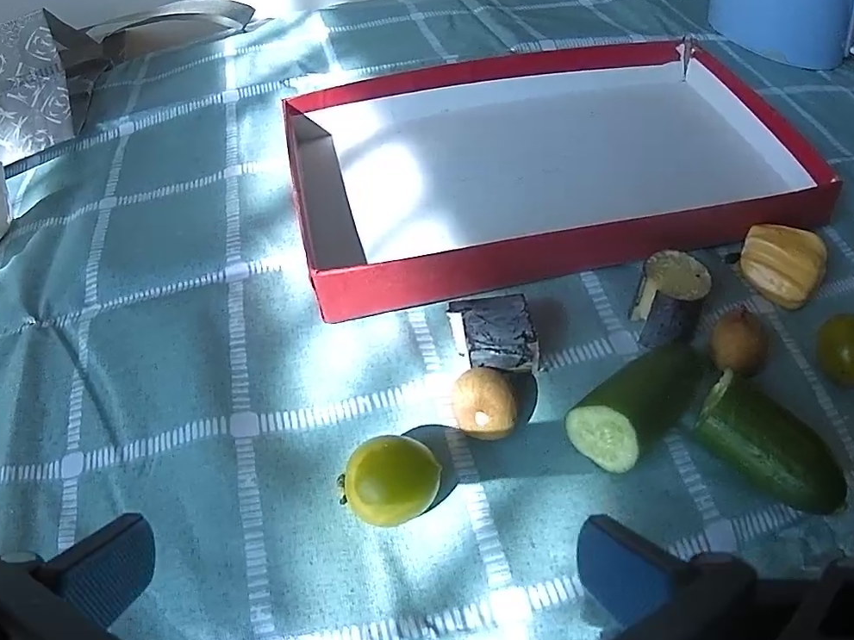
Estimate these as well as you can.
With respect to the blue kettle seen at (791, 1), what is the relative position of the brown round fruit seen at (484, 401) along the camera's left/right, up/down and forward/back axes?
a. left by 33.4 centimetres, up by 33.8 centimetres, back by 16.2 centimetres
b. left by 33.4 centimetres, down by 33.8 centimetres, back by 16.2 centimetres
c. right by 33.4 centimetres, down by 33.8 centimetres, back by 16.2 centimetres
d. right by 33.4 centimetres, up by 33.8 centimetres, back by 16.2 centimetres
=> b
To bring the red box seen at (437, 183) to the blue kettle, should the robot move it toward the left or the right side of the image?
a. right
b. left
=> a
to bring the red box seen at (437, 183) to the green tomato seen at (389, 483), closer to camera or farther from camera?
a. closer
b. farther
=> a
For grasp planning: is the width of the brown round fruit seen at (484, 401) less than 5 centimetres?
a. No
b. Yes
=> b
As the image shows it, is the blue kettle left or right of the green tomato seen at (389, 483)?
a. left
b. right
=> b
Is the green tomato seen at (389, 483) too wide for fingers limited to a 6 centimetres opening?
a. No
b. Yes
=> a
